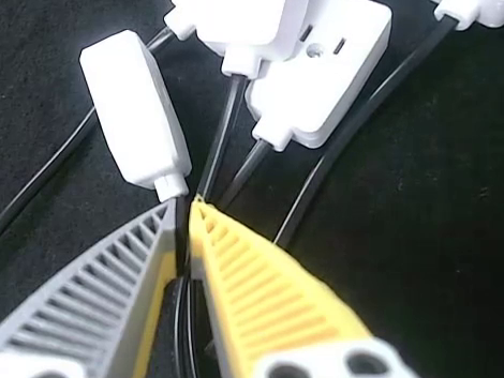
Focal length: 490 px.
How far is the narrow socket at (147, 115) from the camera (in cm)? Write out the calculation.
Physical span ~ 2.6 cm
Endpoints: (101, 132), (173, 106)
Span in pixels = sqrt((173 - 101)**2 + (132 - 106)**2) = 77 px
Distance = focal length * physical span / span in pixels = 490 * 2.6 / 77 = 16.5 cm
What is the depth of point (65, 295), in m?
0.093
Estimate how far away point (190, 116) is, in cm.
18.4
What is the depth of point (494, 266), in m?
0.144
